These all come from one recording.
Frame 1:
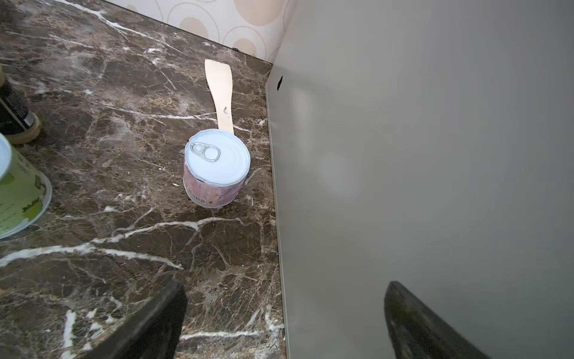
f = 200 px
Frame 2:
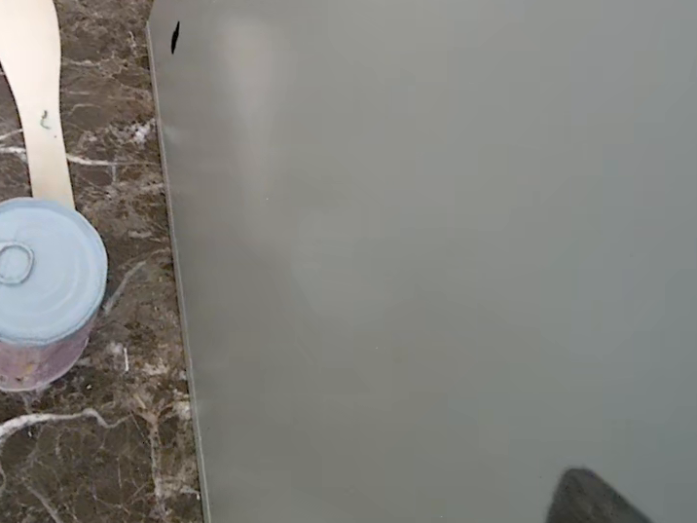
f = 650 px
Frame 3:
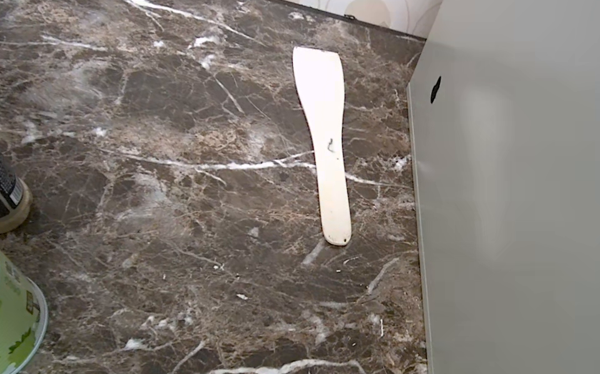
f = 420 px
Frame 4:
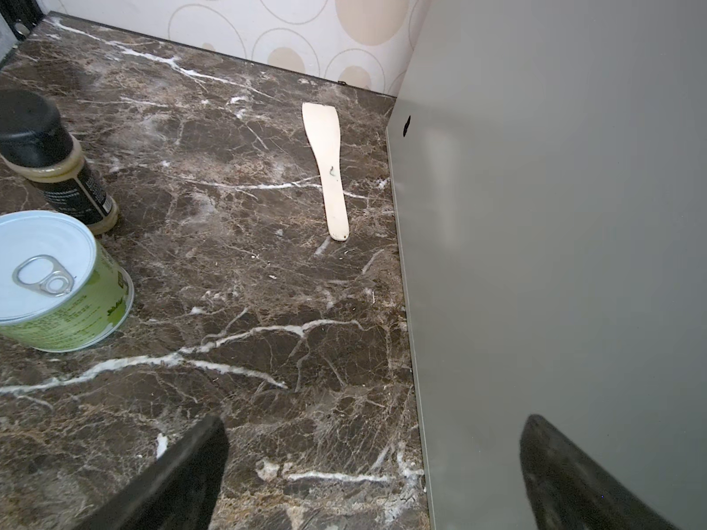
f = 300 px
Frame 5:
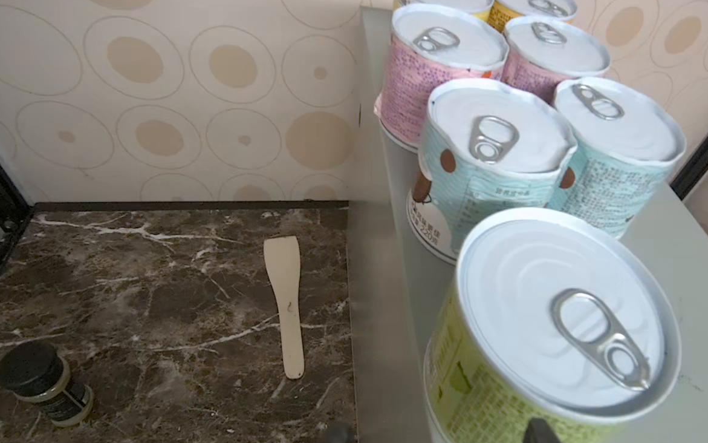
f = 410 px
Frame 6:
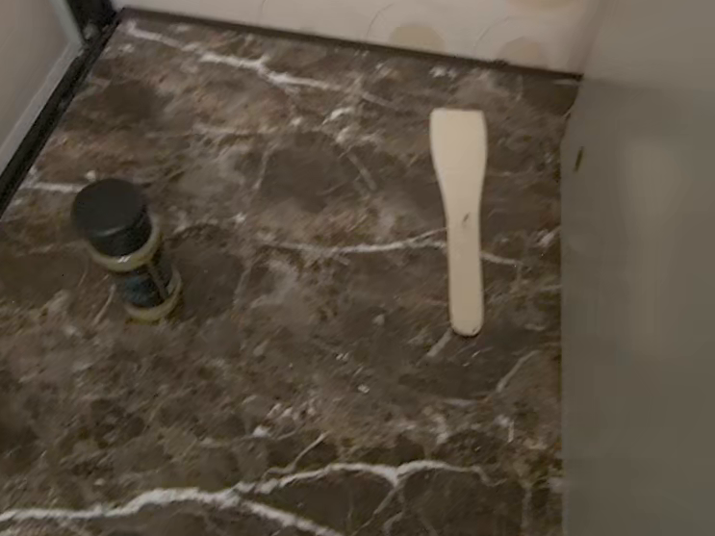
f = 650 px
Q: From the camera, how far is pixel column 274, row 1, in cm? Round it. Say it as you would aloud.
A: sixty-five centimetres
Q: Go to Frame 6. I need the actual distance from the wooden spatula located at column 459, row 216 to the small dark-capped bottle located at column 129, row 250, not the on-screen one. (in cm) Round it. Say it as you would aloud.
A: twenty-four centimetres
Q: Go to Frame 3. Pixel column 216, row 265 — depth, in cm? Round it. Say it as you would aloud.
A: thirty-two centimetres
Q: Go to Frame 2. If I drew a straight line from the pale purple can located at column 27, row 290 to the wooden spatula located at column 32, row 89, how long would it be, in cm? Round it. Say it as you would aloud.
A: eighteen centimetres
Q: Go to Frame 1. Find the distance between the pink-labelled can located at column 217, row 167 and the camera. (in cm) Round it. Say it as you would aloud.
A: twenty-three centimetres
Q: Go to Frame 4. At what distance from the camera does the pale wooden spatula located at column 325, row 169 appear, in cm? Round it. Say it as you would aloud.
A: thirty-eight centimetres
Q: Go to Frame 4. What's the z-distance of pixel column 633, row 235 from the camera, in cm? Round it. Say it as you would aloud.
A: eleven centimetres
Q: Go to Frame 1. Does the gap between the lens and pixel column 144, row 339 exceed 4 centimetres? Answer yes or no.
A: yes
